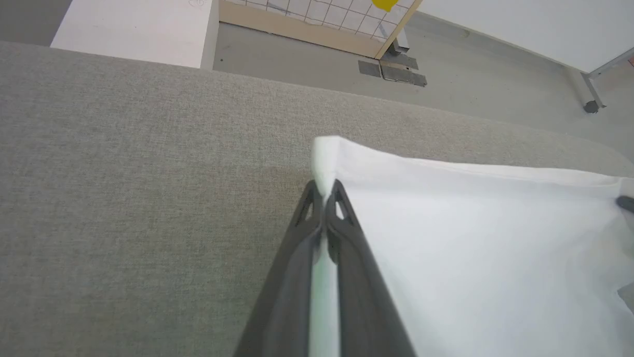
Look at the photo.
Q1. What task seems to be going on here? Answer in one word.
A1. Folding

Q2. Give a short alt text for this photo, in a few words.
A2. Gripper holding up white fabric

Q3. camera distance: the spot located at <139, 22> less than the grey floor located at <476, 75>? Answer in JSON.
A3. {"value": true}

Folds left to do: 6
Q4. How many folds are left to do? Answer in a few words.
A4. 6 folds

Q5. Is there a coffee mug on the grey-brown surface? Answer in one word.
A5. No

